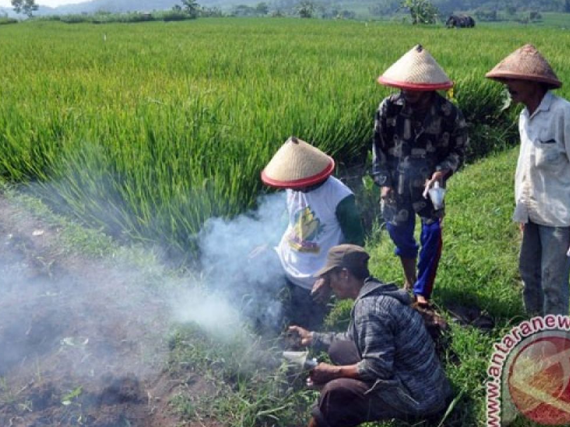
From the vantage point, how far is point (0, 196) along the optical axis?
176 inches

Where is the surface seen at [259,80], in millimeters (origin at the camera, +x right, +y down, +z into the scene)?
(-331, -1708, 6709)

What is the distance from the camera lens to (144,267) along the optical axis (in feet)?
10.9

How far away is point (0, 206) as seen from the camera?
4.32 meters

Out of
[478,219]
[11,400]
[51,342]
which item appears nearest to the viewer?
[11,400]

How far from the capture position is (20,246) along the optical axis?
3.64m

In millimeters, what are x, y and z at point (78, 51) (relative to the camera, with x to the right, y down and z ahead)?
(-4541, -3576, 11412)

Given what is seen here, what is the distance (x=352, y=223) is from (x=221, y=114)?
2329 mm

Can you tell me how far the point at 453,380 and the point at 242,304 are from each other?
3.80 feet

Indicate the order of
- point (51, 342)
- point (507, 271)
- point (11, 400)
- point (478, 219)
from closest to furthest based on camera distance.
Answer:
point (11, 400), point (51, 342), point (507, 271), point (478, 219)

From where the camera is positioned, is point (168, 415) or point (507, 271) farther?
point (507, 271)

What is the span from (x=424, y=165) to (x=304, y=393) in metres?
1.38

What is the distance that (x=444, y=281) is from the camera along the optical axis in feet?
11.0

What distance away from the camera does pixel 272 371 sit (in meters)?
2.51

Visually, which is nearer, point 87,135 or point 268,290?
point 268,290

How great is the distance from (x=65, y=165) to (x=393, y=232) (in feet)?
8.21

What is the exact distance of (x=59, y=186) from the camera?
403 cm

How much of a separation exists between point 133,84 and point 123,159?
330 cm

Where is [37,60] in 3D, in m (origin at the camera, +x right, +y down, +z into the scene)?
(-4.56, -2.83, 9.55)

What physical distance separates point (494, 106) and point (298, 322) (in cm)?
527

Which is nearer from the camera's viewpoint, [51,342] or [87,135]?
[51,342]

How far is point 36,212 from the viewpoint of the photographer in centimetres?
414

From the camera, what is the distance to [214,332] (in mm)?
2717
